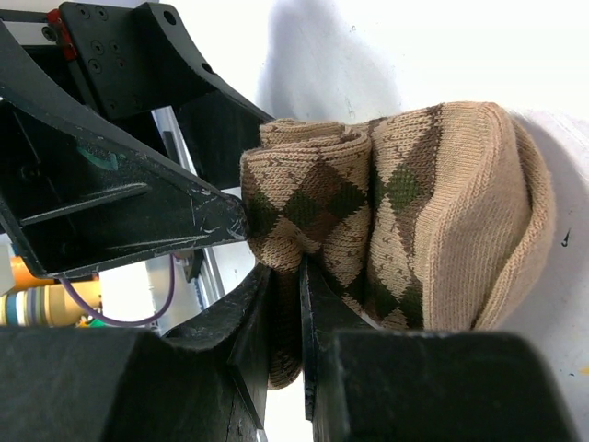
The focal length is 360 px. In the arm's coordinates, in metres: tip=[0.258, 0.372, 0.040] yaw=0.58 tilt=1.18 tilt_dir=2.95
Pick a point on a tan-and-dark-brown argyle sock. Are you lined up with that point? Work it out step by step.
Tan-and-dark-brown argyle sock: at (458, 186)
Spot straight below the gripper: (348, 254)
Error right in the picture ≈ 0.076 m
Error up in the picture ≈ 0.037 m
Picture right, in the arm's axes = (cos(yaw), sin(yaw)) = (cos(0.58), sin(0.58)) = (0.836, 0.548)
Picture up, in the arm's axes = (-sin(yaw), cos(yaw)) = (-0.548, 0.836)
Move = error right * picture right + error up * picture up = 0.076 * (0.836, 0.548) + 0.037 * (-0.548, 0.836) = (0.043, 0.073) m
Target = tip + move = (0.258, 0.372) + (0.043, 0.073) = (0.301, 0.445) m
Distance to move = sqrt(0.043^2 + 0.073^2) = 0.085 m
Lined up (within 0.02 m)? 0.085 >= 0.02, so no
